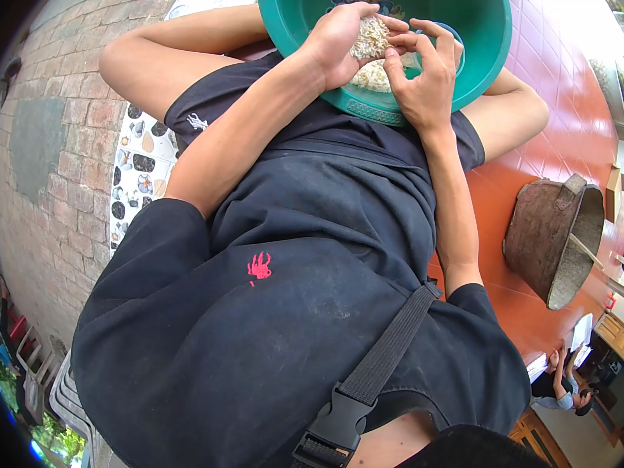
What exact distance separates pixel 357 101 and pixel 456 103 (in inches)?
6.18

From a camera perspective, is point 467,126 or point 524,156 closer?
point 467,126

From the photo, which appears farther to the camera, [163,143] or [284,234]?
[163,143]

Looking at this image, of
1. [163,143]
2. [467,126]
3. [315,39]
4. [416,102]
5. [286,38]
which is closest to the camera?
[315,39]

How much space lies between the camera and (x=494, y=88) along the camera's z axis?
28.1 centimetres

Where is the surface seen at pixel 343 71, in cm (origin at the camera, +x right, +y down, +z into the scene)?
(2.8, -16.6, 20.3)

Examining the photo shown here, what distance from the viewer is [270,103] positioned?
205mm

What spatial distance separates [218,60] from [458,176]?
0.378 m

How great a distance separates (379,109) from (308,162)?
111mm

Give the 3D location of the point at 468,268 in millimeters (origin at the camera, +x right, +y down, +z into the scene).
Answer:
(238, 54, 307)

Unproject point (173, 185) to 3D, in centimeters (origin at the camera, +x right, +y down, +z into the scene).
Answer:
(-16.9, -5.7, 25.1)

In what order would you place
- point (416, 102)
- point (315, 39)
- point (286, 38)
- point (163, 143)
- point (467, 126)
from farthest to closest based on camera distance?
point (163, 143)
point (467, 126)
point (416, 102)
point (286, 38)
point (315, 39)

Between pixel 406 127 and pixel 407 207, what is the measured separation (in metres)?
0.111

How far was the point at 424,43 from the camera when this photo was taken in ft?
0.578

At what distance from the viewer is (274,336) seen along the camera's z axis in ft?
0.482

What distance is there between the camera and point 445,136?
23.5 centimetres

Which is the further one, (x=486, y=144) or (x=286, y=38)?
(x=486, y=144)

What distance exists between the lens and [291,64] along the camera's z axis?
17.9 cm

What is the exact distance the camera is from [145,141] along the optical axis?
19.17 inches

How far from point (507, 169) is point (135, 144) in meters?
0.968

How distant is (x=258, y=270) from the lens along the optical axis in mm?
200

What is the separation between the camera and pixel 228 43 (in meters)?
0.281

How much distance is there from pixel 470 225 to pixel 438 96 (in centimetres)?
19.3
